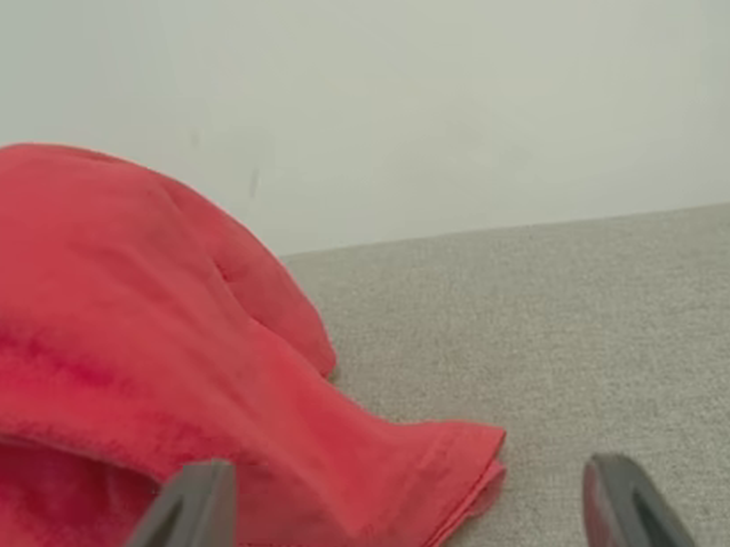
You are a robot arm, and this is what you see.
Operator: In this picture, how far from the camera is the surface at (x=20, y=233)? Answer in metres. Roughly is fine. Leave out the unit.
Robot: 0.20
Operator: What distance is the surface at (x=119, y=199) from the camera at? Answer in metres. Roughly is fine. Leave out the unit.
Robot: 0.22
Operator: Can you tell how far the surface at (x=713, y=7) is from the camera? Answer in metres. Roughly is fine. Leave out the unit.
Robot: 0.60
Operator: Find the distance between the surface at (x=713, y=7) and the surface at (x=20, y=233). Answer in metres. Roughly is fine. Leave out the unit.
Robot: 0.52
Operator: Next: the surface at (x=396, y=487) or the surface at (x=279, y=89), which is closer to the camera?
Robot: surface at (x=396, y=487)
